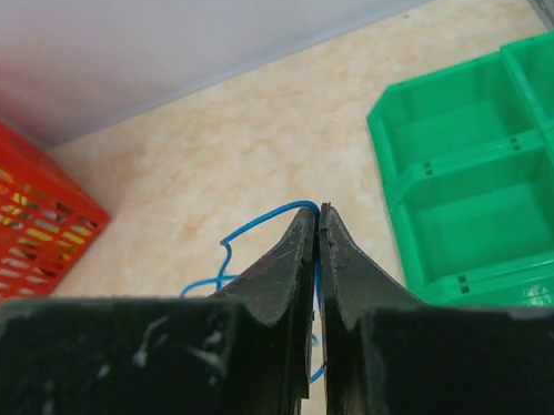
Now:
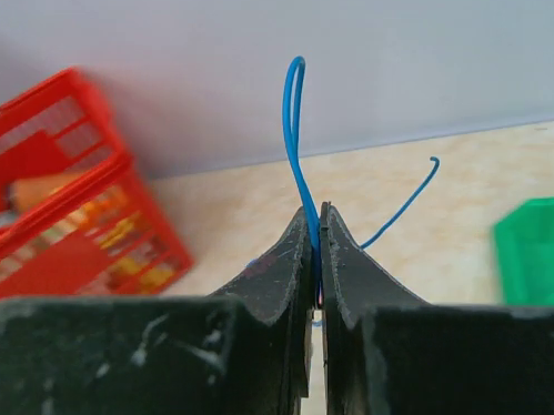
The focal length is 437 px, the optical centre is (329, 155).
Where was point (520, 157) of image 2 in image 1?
[389, 47]
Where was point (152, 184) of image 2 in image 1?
[52, 153]
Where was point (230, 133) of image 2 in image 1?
[113, 85]
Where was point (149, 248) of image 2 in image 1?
[54, 214]
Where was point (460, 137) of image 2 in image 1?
[335, 39]
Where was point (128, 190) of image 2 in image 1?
[5, 166]
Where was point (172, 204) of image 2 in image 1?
[77, 168]
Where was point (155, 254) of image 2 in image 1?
[64, 219]
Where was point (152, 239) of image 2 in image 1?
[55, 205]
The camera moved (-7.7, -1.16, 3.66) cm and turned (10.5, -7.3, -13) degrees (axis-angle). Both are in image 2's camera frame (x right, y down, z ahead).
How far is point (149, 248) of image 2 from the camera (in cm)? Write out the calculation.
In image 1: (54, 214)
Lens distortion: small
Without the rotation = (54, 214) rotated by (-10.5, 7.3, 13) degrees = (105, 235)
Shift in x = 105 − 149 = -44 px
Pixels from centre = 105 − 329 = -224 px
Depth = (focal length × move right − pixels from centre × move ahead) / shift = (437 × (-7.7) − (-224) × 3.66) / (-44) = (-3364.9 − (-819.84)) / (-44) = -2545.06 / (-44) = 57.8 cm
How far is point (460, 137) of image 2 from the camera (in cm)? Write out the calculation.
In image 1: (335, 39)
Lens distortion: small
Without the rotation = (335, 39) rotated by (-10.5, 7.3, 13) degrees = (406, 131)
Shift in x = 406 − 460 = -54 px
Pixels from centre = 406 − 329 = 77 px
Depth = (focal length × move right − pixels from centre × move ahead) / shift = (437 × (-7.7) − 77 × 3.66) / (-54) = (-3364.9 − 281.82) / (-54) = -3646.72 / (-54) = 67.5 cm
